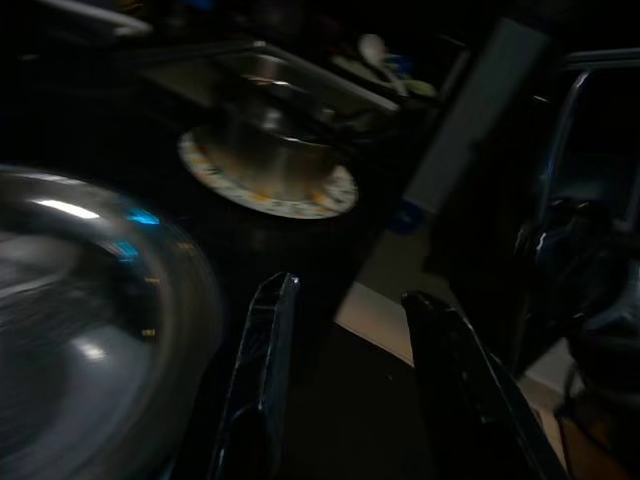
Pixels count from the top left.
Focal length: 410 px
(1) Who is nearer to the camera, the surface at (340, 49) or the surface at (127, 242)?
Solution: Depth-wise, of the surface at (340, 49) and the surface at (127, 242), the nearer is the surface at (127, 242).
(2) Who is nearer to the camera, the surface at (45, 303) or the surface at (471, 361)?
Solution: Depth-wise, of the surface at (45, 303) and the surface at (471, 361), the nearer is the surface at (471, 361).
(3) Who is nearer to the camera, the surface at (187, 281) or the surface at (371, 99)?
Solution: Depth-wise, of the surface at (187, 281) and the surface at (371, 99), the nearer is the surface at (187, 281).
